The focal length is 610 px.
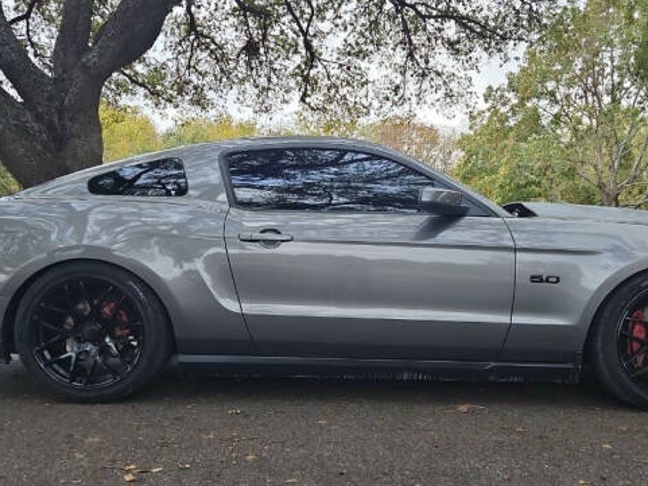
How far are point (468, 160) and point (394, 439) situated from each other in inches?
903

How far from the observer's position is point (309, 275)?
326cm

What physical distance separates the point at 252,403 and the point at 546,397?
1669 millimetres

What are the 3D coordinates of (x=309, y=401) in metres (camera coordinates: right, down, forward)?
(-0.08, 0.87, 3.29)

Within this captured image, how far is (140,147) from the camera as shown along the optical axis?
1495 inches

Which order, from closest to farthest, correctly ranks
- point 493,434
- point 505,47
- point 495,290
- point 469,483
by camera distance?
point 469,483
point 493,434
point 495,290
point 505,47

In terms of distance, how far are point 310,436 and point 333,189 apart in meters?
1.40

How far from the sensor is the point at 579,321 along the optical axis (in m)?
3.17

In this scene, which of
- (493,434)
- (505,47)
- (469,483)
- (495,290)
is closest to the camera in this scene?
(469,483)

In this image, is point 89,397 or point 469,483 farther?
point 89,397

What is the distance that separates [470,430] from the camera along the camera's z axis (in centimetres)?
277

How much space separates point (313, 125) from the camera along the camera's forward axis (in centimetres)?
1517

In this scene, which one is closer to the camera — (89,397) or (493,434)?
(493,434)

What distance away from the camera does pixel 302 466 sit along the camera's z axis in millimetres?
2306

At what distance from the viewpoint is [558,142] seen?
844 inches

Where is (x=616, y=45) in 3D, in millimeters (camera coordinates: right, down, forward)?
(9606, -6448, 20356)

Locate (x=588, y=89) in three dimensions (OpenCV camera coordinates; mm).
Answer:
(9250, -5324, 21611)

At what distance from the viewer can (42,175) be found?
7728mm

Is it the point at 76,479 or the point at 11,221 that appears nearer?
the point at 76,479

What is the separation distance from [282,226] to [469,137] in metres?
23.1

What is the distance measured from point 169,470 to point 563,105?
22405 millimetres

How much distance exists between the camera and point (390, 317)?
3.21 metres

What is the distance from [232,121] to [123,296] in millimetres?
26295
